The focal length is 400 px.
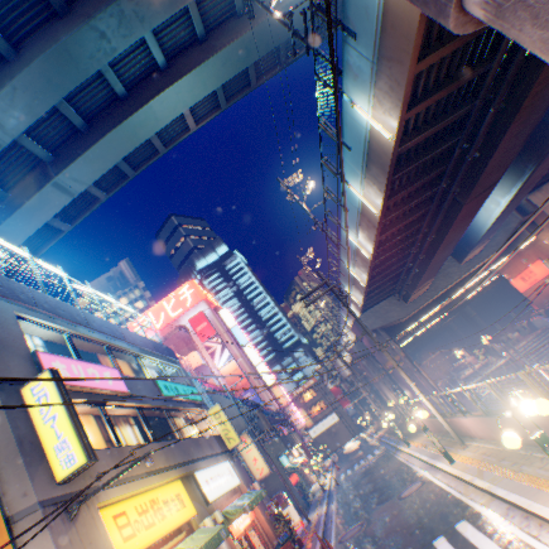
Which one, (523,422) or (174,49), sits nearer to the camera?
(523,422)

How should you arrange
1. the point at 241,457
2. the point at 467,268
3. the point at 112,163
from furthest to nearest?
the point at 467,268 → the point at 241,457 → the point at 112,163

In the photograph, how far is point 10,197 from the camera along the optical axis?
75.1ft

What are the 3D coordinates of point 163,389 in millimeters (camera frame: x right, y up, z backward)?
(-5251, -5394, -18369)

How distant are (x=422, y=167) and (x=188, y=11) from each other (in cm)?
1536

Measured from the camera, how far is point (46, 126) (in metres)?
21.5

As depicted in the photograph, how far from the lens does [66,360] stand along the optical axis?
1186cm

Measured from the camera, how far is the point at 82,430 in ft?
29.4

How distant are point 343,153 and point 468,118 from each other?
4437 mm

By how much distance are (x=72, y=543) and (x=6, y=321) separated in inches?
238

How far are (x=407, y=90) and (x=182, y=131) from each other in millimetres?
20489

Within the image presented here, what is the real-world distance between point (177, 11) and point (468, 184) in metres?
15.9

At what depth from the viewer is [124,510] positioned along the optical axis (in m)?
10.2

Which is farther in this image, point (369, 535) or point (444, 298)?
point (444, 298)

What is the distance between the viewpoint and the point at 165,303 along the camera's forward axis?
61.7 m

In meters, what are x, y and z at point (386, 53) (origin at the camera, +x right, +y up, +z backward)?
(2.83, 5.67, -10.84)

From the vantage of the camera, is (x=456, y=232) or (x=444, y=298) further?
(x=444, y=298)

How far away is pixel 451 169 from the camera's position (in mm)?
17268

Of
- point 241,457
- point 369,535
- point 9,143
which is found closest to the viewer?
point 369,535

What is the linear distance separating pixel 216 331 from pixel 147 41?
4327 centimetres

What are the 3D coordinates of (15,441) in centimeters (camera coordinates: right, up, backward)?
(-558, -359, -813)

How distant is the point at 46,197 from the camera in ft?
75.4

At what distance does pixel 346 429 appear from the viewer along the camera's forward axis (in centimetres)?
7593
